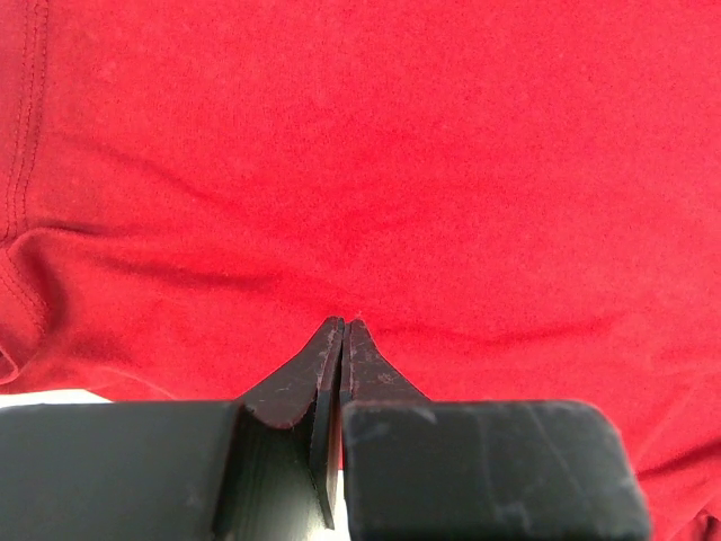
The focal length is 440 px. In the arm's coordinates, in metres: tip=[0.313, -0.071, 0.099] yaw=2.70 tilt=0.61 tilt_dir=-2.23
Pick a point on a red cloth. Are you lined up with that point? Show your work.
Red cloth: at (484, 179)
Where the gripper would land, going straight down: (330, 265)
Gap right in the picture ≈ 0.081 m
Gap up in the picture ≈ 0.040 m
Picture right, in the arm's axes = (cos(yaw), sin(yaw)) = (cos(2.70), sin(2.70)) = (-0.904, 0.427)
Picture up, in the arm's axes = (-sin(yaw), cos(yaw)) = (-0.427, -0.904)
Move = gap right × picture right + gap up × picture up = 0.081 × (-0.904, 0.427) + 0.040 × (-0.427, -0.904) = (-0.090, -0.002) m
Goal = tip + move = (0.313, -0.071) + (-0.090, -0.002) = (0.223, -0.073) m
Length of the move = √((-0.090)² + (-0.002)²) = 0.090 m
Lined up (within 0.02 m)? 0.090 ≥ 0.02, so no
